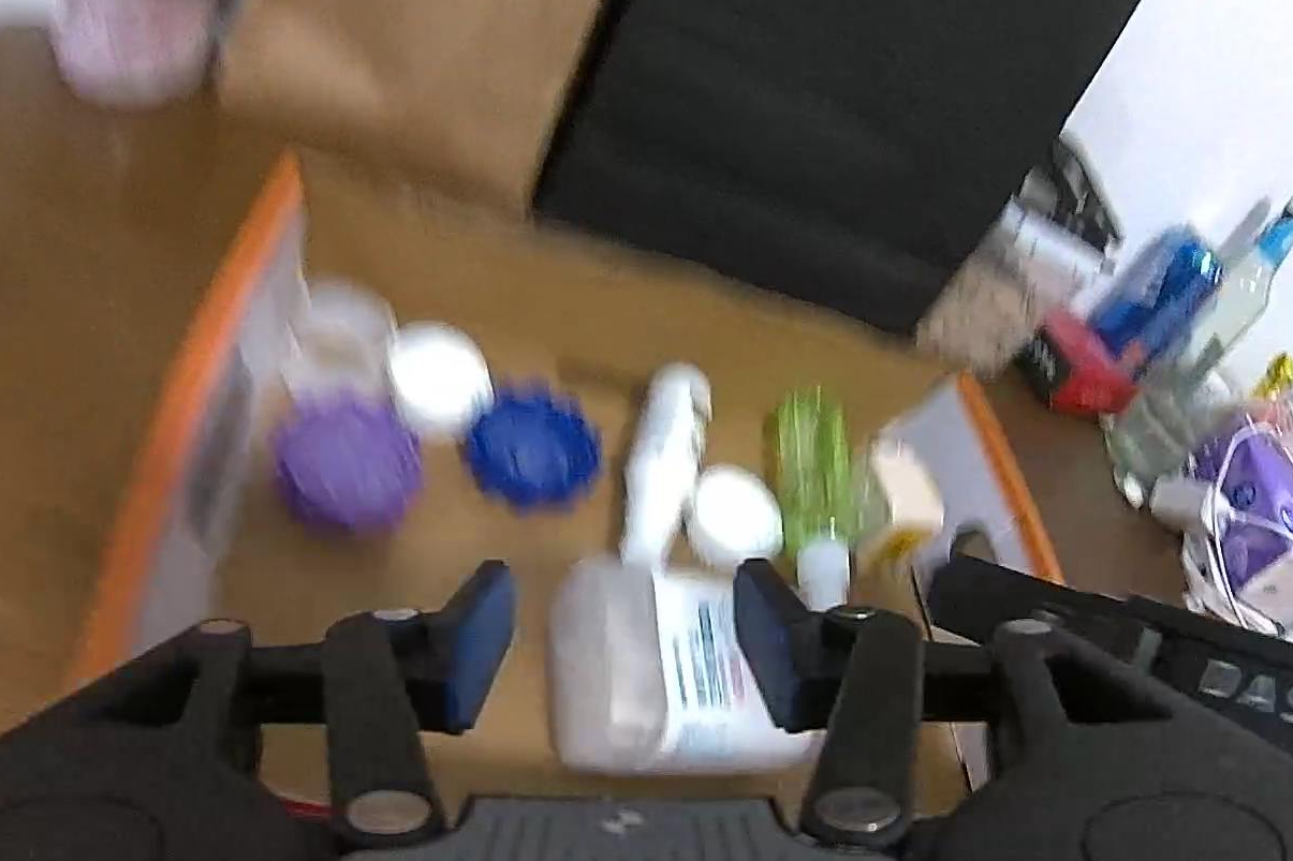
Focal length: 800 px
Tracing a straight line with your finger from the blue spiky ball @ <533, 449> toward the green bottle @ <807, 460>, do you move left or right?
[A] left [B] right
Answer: B
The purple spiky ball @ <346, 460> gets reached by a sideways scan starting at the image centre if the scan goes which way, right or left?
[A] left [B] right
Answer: A
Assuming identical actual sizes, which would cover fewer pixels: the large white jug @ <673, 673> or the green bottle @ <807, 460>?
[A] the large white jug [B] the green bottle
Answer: B
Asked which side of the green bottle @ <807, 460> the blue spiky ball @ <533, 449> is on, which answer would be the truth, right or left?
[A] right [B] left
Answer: B
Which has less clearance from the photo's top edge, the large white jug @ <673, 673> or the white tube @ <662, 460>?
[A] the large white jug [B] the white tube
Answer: B
